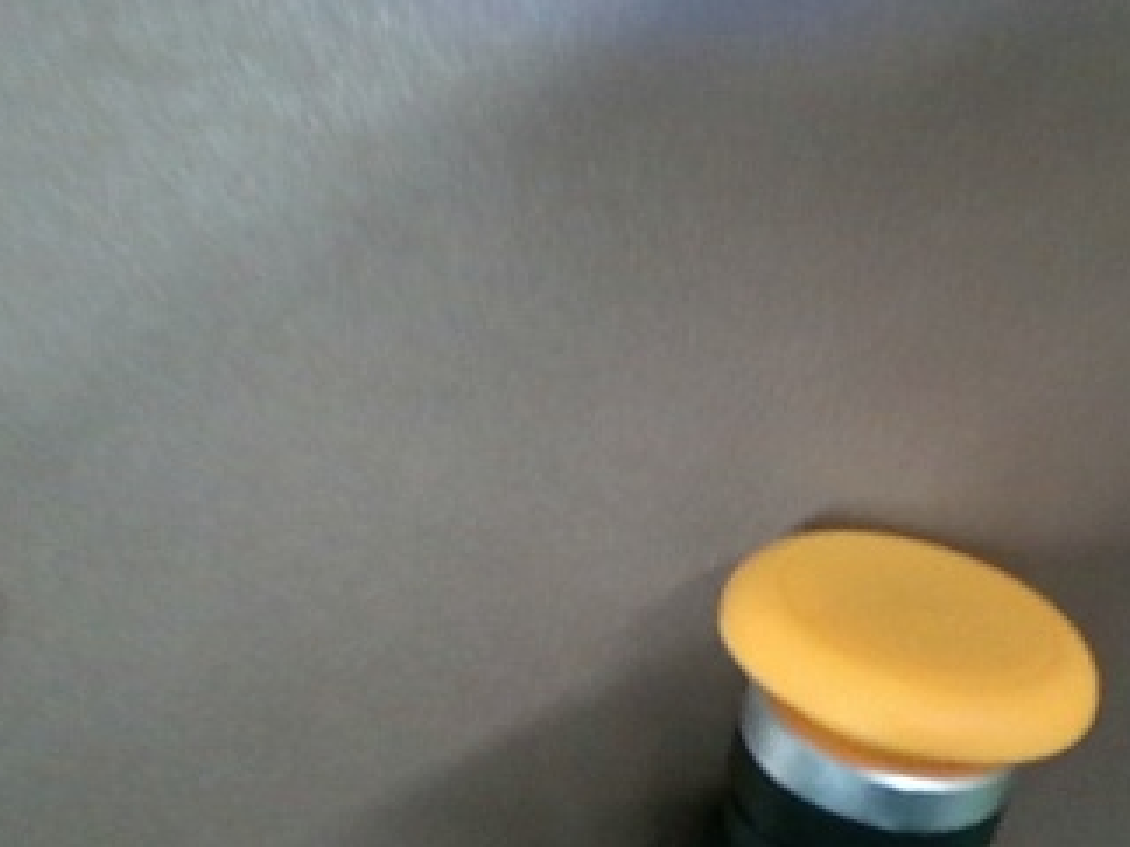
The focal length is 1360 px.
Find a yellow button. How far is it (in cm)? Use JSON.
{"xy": [893, 649], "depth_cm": 13.1}
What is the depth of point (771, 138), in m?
0.14
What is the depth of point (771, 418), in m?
0.15
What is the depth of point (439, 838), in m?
0.17
